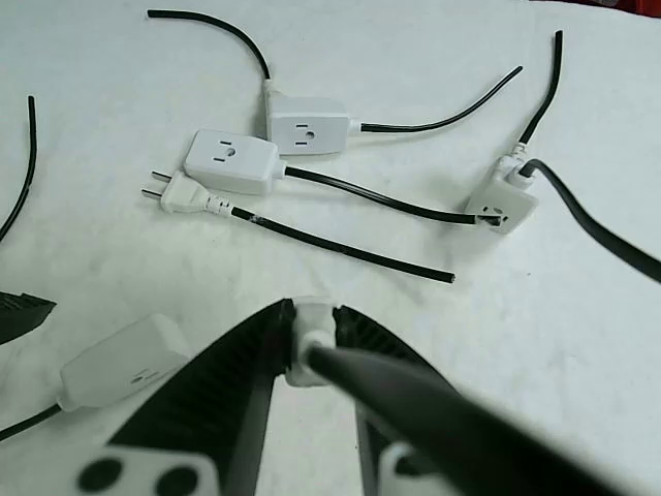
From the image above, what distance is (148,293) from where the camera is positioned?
252 mm

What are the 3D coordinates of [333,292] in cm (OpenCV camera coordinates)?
(0.5, 2.8, 25.5)

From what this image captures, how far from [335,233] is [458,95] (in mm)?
140

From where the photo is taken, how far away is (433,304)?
10.04 inches

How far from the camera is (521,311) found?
256 millimetres

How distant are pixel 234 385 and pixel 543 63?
1.131 ft

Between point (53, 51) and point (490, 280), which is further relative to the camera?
point (53, 51)

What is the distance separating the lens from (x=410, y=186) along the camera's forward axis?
29.0 centimetres

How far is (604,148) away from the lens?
0.312 meters

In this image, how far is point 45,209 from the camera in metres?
0.274

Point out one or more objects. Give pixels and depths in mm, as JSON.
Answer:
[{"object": "boxy socket block", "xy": [232, 159], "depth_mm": 265}]

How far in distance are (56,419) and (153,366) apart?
0.195ft

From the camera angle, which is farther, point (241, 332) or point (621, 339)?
point (621, 339)

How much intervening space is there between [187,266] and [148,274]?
21 millimetres

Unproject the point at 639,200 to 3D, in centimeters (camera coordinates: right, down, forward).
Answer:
(19.7, -2.5, 29.4)

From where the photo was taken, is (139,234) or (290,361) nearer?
(290,361)

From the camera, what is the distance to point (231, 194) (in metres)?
0.278

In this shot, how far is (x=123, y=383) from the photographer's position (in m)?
0.208
